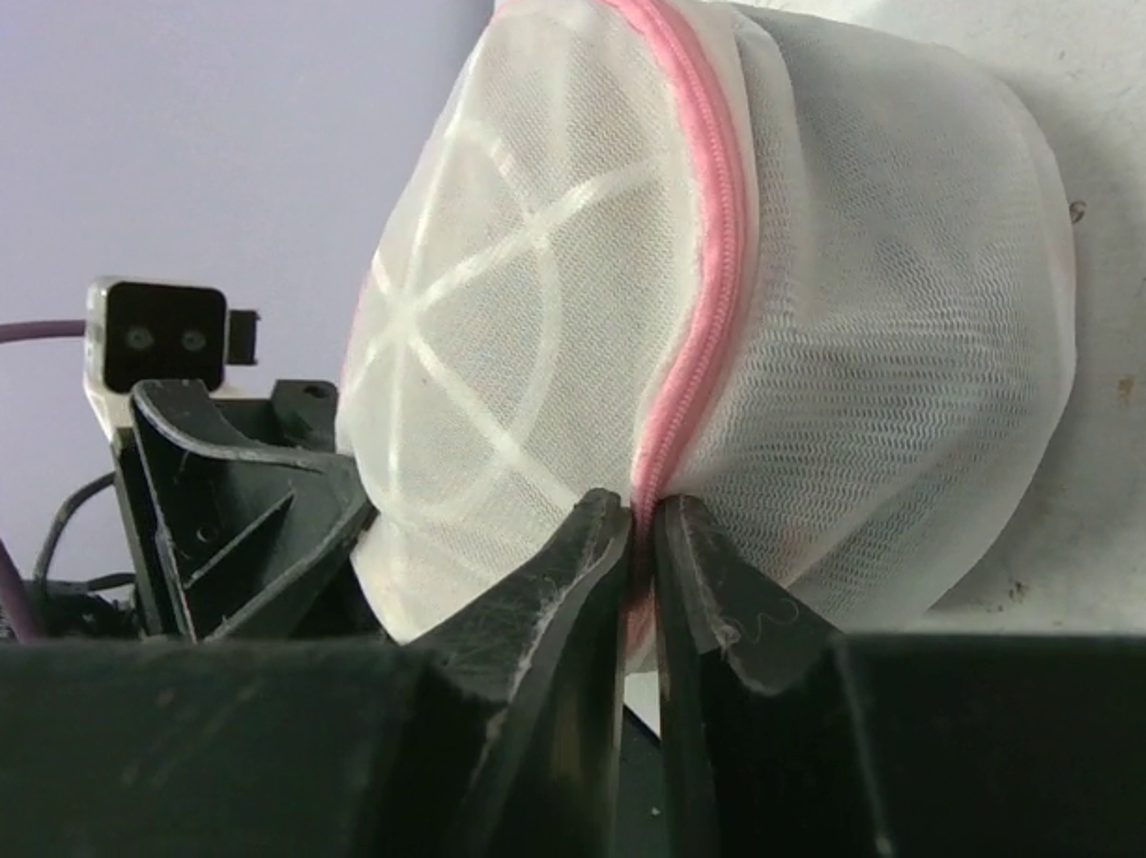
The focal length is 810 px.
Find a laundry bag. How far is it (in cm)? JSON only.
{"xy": [720, 292], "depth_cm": 13.4}
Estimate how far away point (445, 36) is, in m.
0.758
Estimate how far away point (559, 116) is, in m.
0.155
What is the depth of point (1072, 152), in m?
0.184
